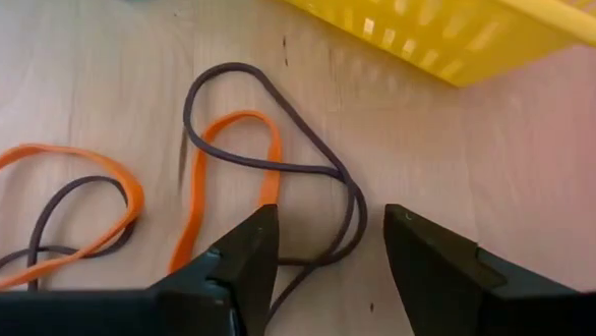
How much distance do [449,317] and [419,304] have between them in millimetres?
13

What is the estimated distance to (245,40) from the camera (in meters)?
0.121

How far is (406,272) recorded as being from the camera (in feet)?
0.290

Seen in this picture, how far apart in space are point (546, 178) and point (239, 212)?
4.07 inches

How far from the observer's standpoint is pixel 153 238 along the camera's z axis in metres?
0.110

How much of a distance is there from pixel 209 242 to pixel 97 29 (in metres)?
0.091

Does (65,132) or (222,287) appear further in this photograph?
(65,132)

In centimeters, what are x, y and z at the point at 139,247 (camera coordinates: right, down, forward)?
(-5.3, 2.7, 11.0)

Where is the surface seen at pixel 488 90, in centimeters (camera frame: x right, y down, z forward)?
(6.7, -2.7, 11.5)

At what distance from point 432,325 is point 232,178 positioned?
7.3 centimetres

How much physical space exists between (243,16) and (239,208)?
0.070 metres

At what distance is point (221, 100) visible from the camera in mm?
117

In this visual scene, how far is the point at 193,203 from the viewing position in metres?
0.110

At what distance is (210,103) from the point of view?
11.7 cm

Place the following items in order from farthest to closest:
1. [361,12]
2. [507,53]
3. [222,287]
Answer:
[361,12], [507,53], [222,287]

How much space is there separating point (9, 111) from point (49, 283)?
0.210 ft

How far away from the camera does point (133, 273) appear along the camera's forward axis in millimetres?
109

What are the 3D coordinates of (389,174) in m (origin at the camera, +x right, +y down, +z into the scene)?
(0.031, 0.002, 0.112)

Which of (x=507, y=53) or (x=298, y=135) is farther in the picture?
(x=298, y=135)

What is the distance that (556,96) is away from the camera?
4.51 inches

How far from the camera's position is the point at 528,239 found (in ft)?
0.352

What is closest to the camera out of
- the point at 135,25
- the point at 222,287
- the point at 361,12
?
the point at 222,287
